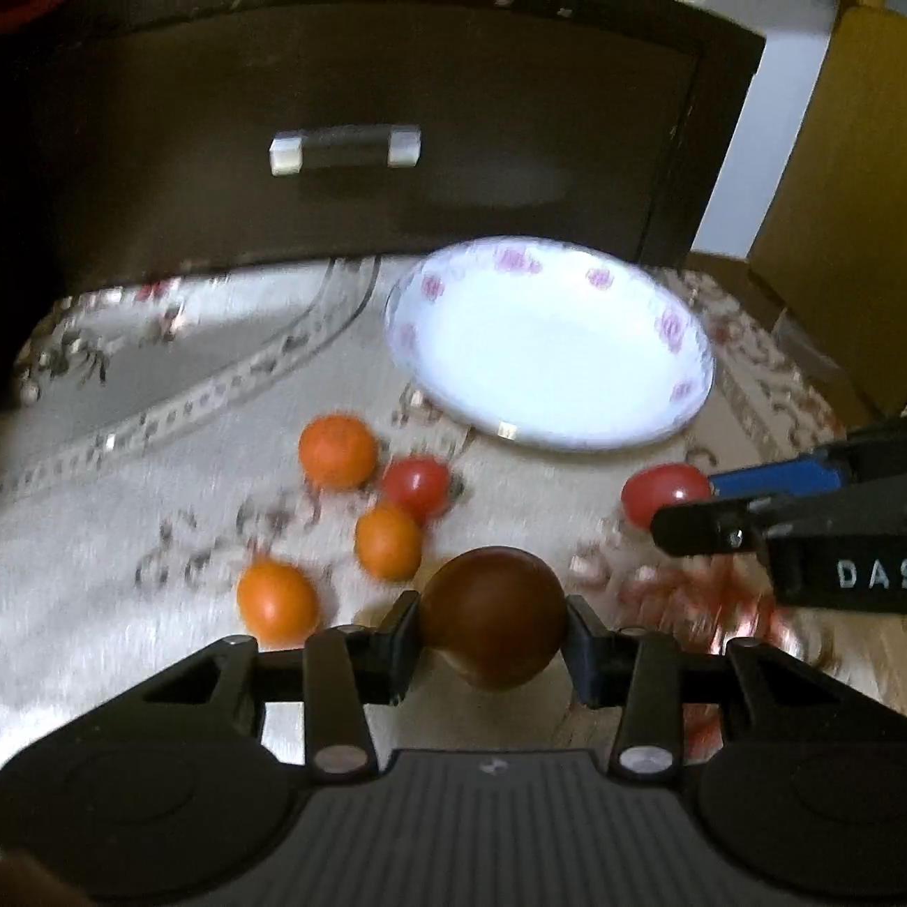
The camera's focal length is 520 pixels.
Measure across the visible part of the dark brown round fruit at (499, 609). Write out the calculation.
Physical size ≈ 3.7 cm
Edge pixels: (452, 664), (542, 560)
Size in the image = √((542 - 452)² + (664 - 560)²) = 138 px
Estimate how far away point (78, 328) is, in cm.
26.5
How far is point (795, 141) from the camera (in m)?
0.645
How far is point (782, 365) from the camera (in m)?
0.334
